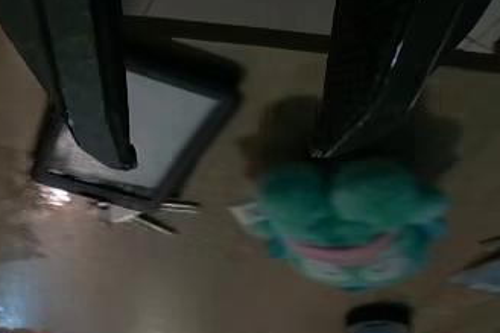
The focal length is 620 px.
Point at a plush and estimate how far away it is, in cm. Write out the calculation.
Pixel: (356, 225)
Endpoints: (246, 225), (444, 225)
Apparent size = 444 − 246 = 198 px
True size ≈ 8.8 cm
Depth = focal length × true size ÷ apparent size = 620 × 8.8 ÷ 198 = 27.6 cm
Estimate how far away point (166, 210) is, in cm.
33.7
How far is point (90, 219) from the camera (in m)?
0.354
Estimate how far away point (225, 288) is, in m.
0.436
